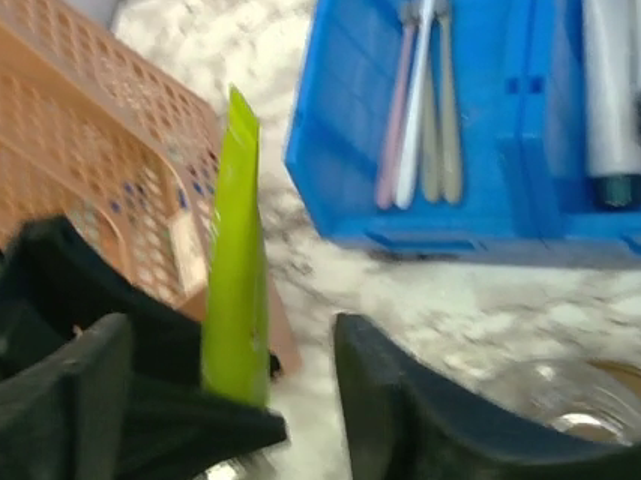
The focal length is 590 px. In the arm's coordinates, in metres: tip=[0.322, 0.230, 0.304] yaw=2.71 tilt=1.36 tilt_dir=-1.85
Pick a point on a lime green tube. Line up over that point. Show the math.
Lime green tube: pixel (234, 353)
Going straight down, the gripper lands at: (525, 435)
Offset right in the picture ~ -0.047 m
Offset up in the picture ~ 0.013 m
Picture right, in the arm's axes = (cos(yaw), sin(yaw)) = (cos(2.71), sin(2.71)) = (-0.908, 0.418)
Picture up, in the arm's axes = (-sin(yaw), cos(yaw)) = (-0.418, -0.908)
Move = offset right * picture right + offset up * picture up = -0.047 * (-0.908, 0.418) + 0.013 * (-0.418, -0.908) = (0.037, -0.031) m
New position = tip + move = (0.322, 0.230) + (0.037, -0.031) = (0.359, 0.199) m
Length of the move = sqrt(0.037**2 + (-0.031)**2) = 0.048 m
Lined up before the move (within 0.02 m)? 0.048 >= 0.02, so no
